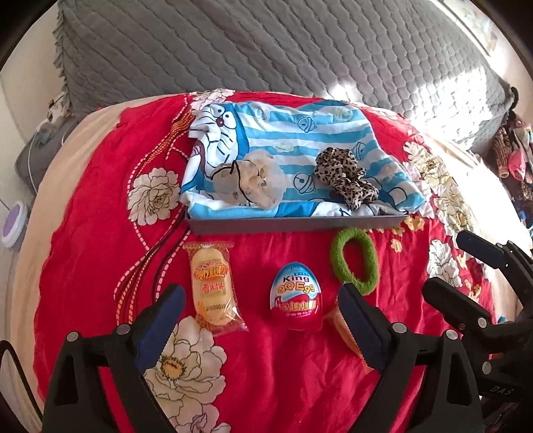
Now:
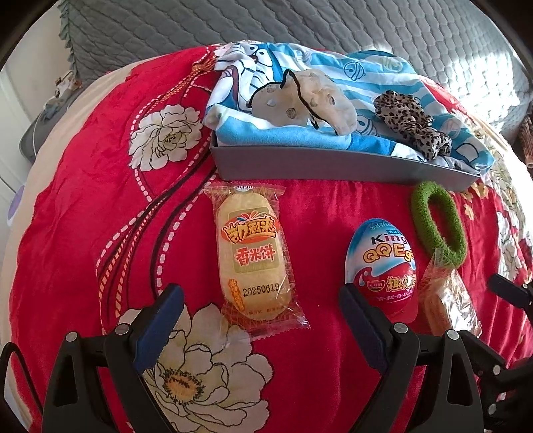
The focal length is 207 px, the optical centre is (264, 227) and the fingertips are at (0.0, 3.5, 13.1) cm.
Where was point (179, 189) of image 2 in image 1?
[167, 241]
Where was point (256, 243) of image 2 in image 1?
[213, 281]
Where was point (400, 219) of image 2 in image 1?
[319, 260]
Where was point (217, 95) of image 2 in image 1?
[189, 173]
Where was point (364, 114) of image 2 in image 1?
[306, 170]
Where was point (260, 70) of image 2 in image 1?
[226, 134]
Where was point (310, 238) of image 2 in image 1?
[250, 276]
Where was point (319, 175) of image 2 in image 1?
[258, 232]
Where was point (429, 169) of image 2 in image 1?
[348, 220]
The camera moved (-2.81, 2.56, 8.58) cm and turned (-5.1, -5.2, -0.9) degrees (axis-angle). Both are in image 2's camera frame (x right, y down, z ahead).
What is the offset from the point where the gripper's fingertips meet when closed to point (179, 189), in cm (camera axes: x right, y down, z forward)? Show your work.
Same point in image 1: (167, 241)
Lens distortion: too large to triangulate
Depth by eye ≈ 15.0 cm
Right of the camera ≈ -6.6 cm
Down from the camera ≈ -2.9 cm
Offset = (right, down, depth) − fingertips = (-6.6, -2.9, 15.0) − (0.0, 3.5, 13.1) = (-6.6, -6.4, 1.9) cm
Would the fingertips close on that exact spot? no
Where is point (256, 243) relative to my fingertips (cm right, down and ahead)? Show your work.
Same point in image 1: (213, 281)
Lens distortion: too large to triangulate
Depth by eye ≈ 11.4 cm
Right of the camera = (x − centre x) × depth ÷ focal length = (256 − 264) × 11.4 ÷ 207 = -0.4 cm
Down from the camera = (y − centre y) × depth ÷ focal length = (243 − 227) × 11.4 ÷ 207 = 0.9 cm
Offset = (right, down, depth) − fingertips = (-0.4, 0.9, 11.4) − (0.0, 3.5, 13.1) = (-0.4, -2.6, -1.7) cm
Would the fingertips close on that exact spot? no
